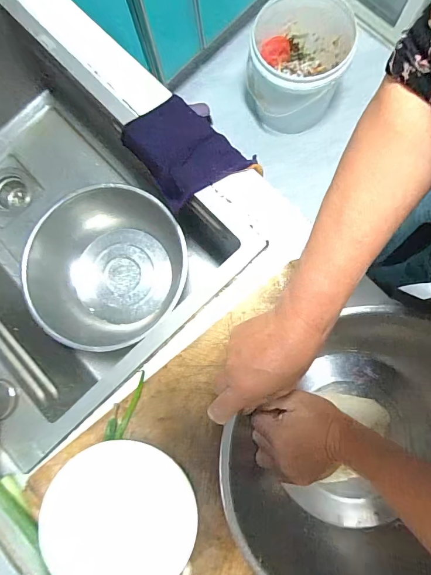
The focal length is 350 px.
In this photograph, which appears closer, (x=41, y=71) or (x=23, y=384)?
(x=23, y=384)

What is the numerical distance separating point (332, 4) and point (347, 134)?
1.341ft

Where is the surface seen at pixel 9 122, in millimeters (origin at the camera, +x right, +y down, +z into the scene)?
(-455, -364, 769)

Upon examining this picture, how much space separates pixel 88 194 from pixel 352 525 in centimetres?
61.9

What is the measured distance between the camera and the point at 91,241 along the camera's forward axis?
0.678 m

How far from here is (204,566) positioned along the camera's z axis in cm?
40.2

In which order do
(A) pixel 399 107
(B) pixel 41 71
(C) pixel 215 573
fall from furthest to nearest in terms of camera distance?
(B) pixel 41 71 > (C) pixel 215 573 > (A) pixel 399 107

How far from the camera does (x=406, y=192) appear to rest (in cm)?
24.9

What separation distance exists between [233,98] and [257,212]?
1091 millimetres

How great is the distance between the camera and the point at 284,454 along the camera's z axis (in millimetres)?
354

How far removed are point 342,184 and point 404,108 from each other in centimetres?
6.0

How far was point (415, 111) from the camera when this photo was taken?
0.226m

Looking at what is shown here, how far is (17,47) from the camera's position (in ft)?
2.217

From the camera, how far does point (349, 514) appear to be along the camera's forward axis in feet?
1.310

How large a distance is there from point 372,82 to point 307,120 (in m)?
0.283

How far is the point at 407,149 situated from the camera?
23.7cm

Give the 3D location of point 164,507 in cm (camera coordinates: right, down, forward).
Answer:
(-5.1, 21.8, 34.5)

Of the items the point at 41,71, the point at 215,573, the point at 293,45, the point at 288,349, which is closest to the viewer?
the point at 288,349

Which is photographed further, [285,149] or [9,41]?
[285,149]

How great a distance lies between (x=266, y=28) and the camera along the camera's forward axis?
1136 millimetres

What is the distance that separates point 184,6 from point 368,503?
5.019 ft

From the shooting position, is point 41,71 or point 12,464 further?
point 41,71

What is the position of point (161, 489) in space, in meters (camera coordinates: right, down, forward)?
(-0.054, 0.202, 0.348)
